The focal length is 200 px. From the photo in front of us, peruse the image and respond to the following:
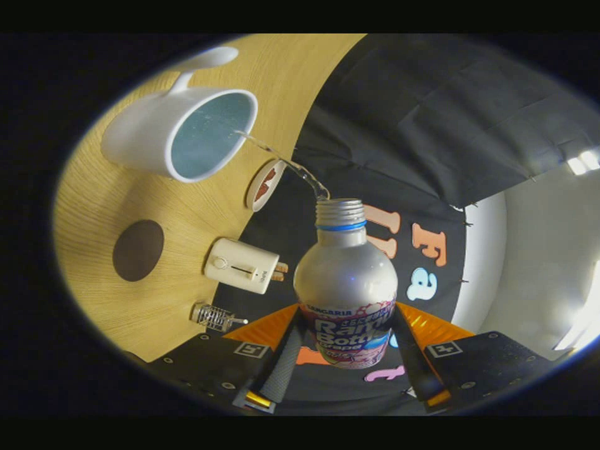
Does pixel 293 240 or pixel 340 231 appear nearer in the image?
pixel 340 231

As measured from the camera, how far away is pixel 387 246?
926 millimetres

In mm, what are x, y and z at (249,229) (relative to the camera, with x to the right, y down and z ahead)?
(-215, 18, 854)

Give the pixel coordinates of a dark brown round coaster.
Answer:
(138,250)

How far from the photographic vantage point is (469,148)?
601mm

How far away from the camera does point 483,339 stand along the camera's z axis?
0.161ft

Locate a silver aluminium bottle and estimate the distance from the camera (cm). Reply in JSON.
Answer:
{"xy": [345, 275], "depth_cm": 9.8}

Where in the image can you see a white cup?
(179, 134)

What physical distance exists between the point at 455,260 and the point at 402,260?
0.422 meters

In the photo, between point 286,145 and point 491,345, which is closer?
point 491,345

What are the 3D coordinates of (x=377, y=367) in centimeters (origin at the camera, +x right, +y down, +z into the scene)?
(33.4, 81.1, 71.5)

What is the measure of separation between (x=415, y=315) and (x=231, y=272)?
0.445 meters

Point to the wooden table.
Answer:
(94, 200)

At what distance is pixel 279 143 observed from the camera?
22.38 inches

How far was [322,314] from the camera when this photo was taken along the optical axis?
104 mm

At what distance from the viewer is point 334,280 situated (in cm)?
10.0

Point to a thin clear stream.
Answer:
[282, 159]

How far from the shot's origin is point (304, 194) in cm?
93.0

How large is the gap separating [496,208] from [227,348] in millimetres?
2063

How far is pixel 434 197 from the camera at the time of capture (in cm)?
100.6

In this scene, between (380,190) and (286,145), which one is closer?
(286,145)

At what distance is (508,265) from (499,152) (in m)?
1.247
